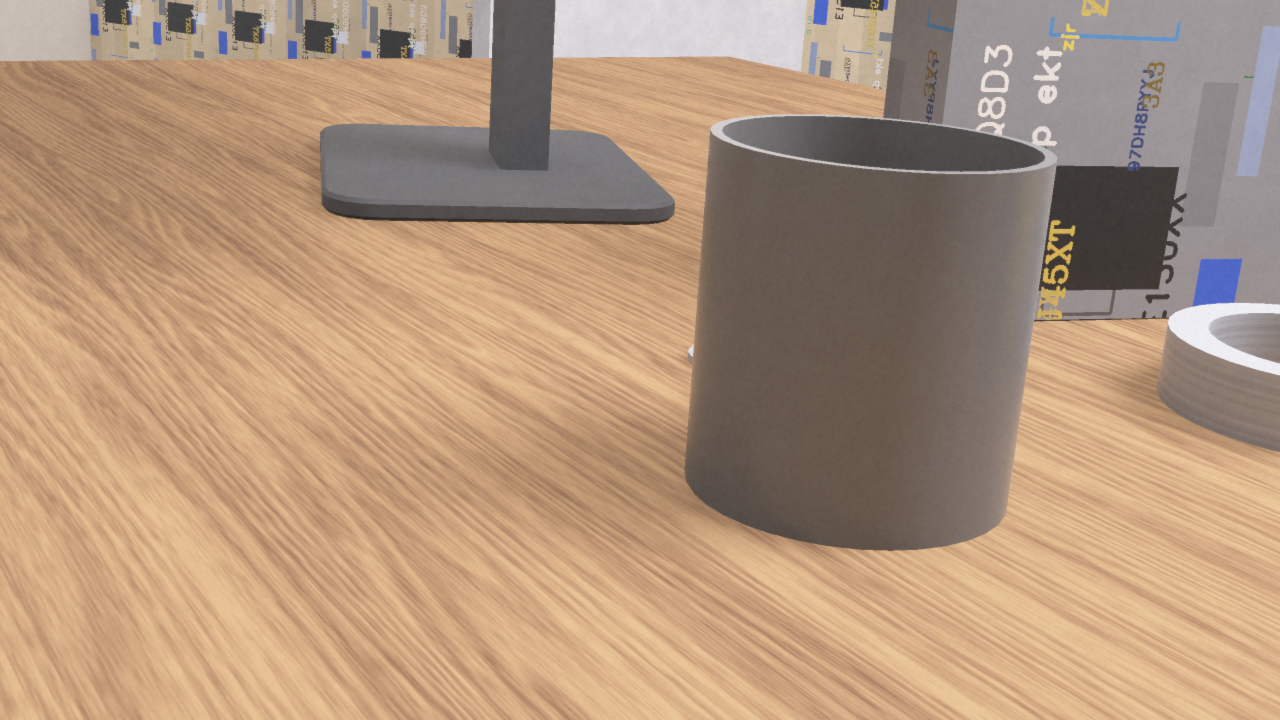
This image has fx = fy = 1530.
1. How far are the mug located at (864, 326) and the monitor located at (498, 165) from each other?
45.9 cm
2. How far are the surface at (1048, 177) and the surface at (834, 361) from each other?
7.0 cm
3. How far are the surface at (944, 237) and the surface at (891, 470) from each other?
5.9 cm
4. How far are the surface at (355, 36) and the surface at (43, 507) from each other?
354.2 cm
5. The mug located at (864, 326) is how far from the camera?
36.6 cm
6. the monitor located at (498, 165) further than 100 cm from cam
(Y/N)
N
